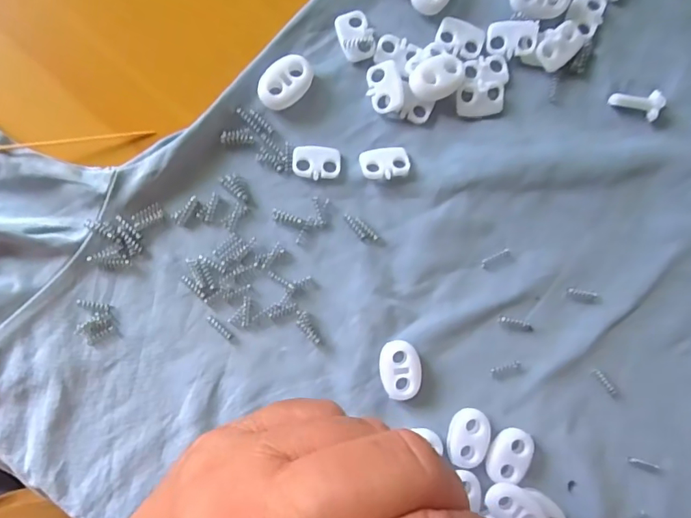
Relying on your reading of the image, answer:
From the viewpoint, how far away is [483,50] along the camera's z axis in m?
0.212

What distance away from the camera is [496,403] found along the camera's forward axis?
199 mm

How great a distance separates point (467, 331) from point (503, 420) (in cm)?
3.8

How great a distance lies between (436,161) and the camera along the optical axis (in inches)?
8.04

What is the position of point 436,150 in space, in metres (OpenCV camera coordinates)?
(0.034, -0.041, 0.205)

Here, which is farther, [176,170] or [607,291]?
[607,291]

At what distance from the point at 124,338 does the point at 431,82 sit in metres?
0.150

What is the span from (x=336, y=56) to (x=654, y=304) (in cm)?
15.9

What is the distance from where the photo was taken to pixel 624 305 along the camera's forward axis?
209mm

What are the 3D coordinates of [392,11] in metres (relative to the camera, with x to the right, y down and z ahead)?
(0.017, -0.095, 0.208)

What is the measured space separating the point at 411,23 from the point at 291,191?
0.263 ft

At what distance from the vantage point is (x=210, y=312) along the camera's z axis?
0.187 m

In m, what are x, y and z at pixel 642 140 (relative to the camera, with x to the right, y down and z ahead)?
(0.116, -0.045, 0.219)

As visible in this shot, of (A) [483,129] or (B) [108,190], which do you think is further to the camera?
(A) [483,129]

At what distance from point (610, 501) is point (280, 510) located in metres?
0.161

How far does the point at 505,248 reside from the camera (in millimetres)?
206

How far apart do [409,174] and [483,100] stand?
0.132ft

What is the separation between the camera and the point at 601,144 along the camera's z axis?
0.706 feet

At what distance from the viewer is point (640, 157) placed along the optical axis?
0.216 metres

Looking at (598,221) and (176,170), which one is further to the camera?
(598,221)

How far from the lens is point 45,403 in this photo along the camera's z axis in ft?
0.565
